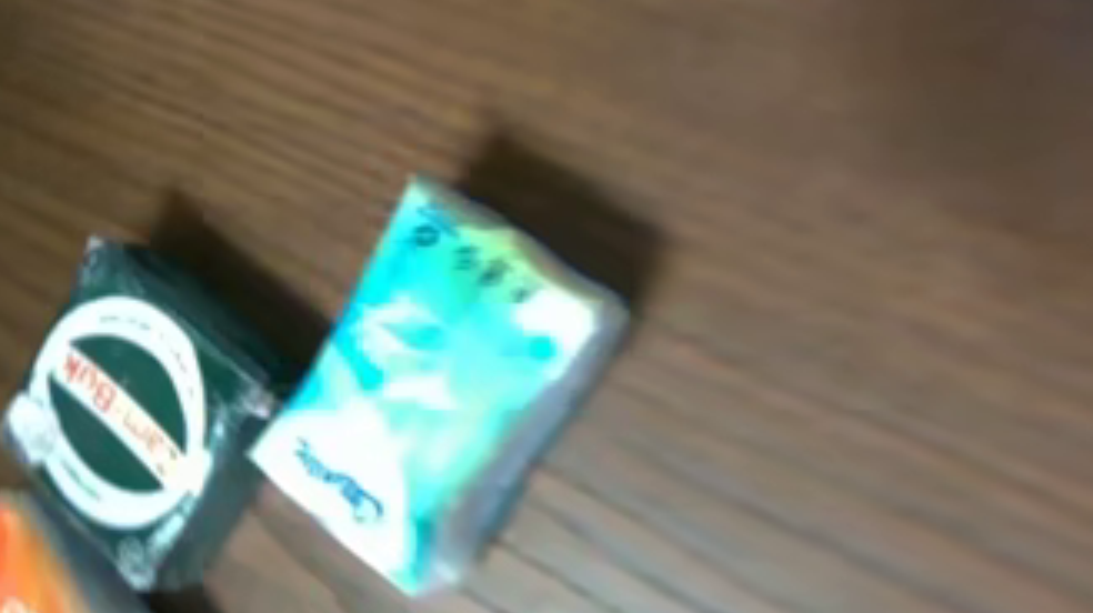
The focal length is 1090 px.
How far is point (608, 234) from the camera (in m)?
0.23
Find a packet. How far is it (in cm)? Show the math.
Pixel: (471, 341)
Endpoints: (336, 536), (529, 240)
Span in pixels = √((529 − 336)² + (536 − 240)²) = 353 px
Physical span ≈ 7.4 cm
Depth = focal length × physical span / span in pixels = 1090 × 7.4 / 353 = 22.8 cm
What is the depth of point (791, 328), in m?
0.22
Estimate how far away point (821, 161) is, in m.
0.21
